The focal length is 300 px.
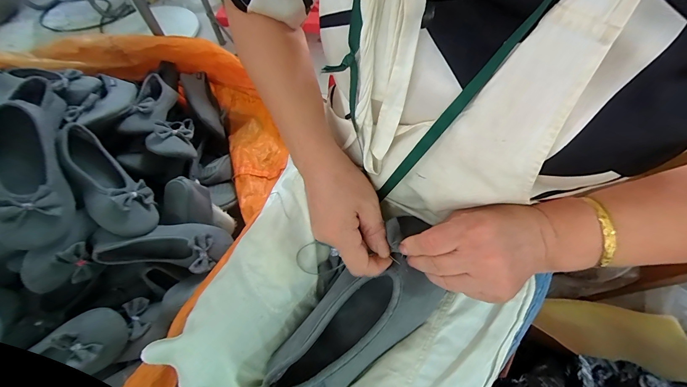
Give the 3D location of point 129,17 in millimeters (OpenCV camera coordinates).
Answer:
(-1117, -920, 1546)

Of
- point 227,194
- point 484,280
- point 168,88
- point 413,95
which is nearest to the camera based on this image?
point 413,95

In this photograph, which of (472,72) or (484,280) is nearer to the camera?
(472,72)

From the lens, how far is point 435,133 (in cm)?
21.2

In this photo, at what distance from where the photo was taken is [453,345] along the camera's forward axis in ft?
0.965

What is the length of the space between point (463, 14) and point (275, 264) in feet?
0.935

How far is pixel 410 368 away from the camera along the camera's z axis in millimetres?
286

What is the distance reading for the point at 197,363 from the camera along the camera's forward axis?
296mm

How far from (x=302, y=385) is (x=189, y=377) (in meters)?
0.126

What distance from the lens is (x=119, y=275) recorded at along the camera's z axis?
24.15 inches

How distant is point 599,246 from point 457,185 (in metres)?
0.122

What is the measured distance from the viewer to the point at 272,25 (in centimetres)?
30.3

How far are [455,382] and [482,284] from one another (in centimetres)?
11.7

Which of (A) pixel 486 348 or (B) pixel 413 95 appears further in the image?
(A) pixel 486 348

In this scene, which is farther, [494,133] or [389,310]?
[389,310]

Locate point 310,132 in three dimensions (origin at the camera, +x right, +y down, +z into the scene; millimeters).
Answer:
(-32, -61, 293)

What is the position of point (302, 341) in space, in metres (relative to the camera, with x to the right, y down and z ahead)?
(-0.040, 0.145, 0.290)

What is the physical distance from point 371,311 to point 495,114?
0.220 m

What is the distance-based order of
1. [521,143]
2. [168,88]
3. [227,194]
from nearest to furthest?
[521,143], [227,194], [168,88]

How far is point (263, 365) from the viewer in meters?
0.312

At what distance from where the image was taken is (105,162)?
1.854 ft

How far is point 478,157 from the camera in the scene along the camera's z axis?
0.200 m

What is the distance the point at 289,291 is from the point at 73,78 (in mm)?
757
